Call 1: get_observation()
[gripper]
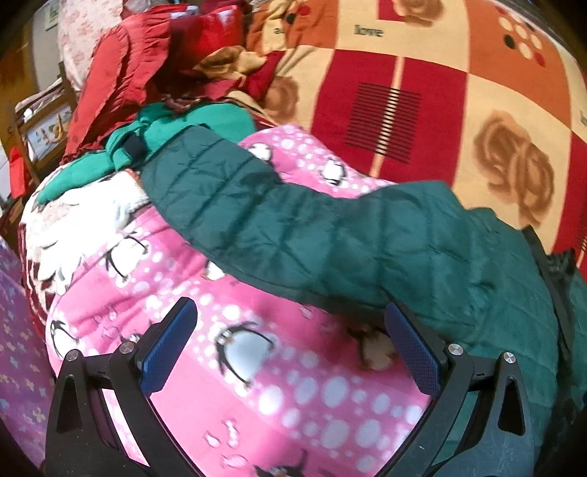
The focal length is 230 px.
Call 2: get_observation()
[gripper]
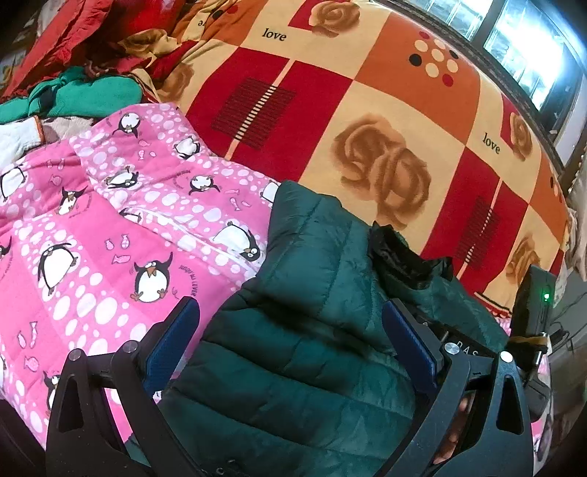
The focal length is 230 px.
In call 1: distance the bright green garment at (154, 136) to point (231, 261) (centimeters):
22.6
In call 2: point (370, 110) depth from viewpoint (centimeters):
34.6
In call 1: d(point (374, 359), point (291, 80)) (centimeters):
47.3
